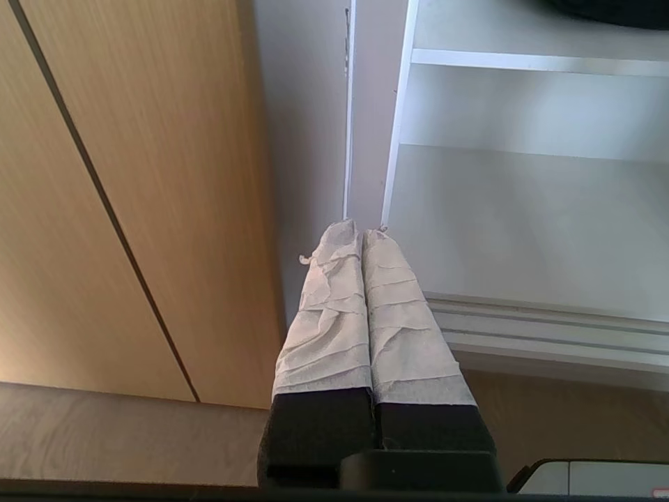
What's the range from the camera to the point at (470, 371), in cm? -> 81.4
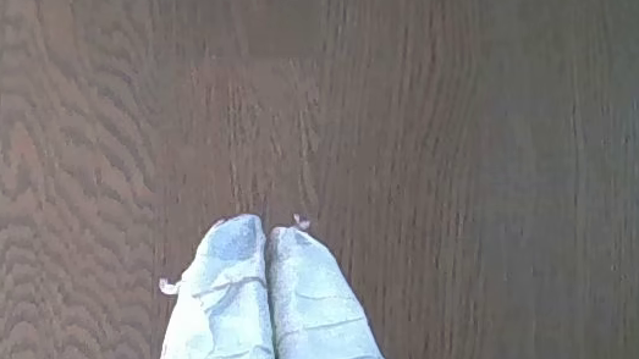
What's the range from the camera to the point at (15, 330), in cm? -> 60.5
